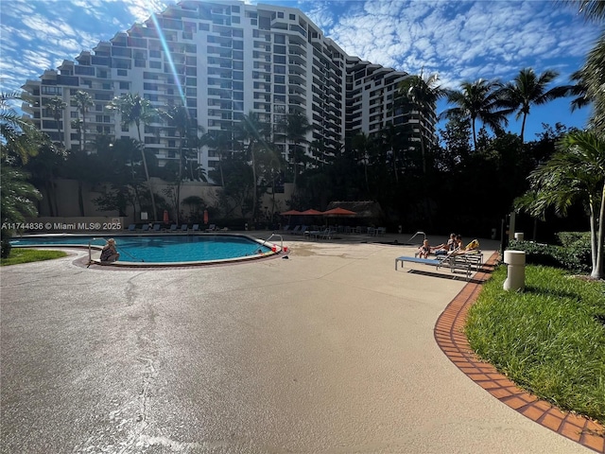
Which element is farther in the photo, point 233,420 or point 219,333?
point 219,333

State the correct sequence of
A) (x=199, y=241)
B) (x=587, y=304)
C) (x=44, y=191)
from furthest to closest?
(x=44, y=191) > (x=199, y=241) > (x=587, y=304)

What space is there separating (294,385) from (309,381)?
16cm

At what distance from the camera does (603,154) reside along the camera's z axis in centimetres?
701

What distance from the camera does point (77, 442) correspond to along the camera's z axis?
2.14 meters

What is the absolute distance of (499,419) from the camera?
2.38 metres

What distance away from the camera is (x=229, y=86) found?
63188 mm

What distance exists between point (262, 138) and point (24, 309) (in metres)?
29.1

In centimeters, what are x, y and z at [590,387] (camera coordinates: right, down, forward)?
(256, 143, 264)

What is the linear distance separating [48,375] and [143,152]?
33.9 metres

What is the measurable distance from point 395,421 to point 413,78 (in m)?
29.4

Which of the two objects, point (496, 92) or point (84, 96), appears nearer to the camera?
point (496, 92)

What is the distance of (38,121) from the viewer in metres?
60.4

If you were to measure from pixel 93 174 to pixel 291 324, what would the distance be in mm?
34259

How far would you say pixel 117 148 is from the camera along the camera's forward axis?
31.8 m

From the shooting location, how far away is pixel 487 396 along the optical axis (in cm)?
268

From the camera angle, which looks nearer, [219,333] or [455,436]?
[455,436]

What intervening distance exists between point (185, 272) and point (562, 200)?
10922 mm

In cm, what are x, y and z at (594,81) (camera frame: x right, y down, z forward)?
(767, -382, 780)

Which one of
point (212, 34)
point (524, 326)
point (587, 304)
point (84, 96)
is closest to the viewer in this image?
point (524, 326)

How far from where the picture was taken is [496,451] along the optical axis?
2057 mm

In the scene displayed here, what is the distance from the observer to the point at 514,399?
265cm

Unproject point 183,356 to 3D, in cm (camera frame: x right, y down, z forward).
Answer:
(-139, 151, 347)
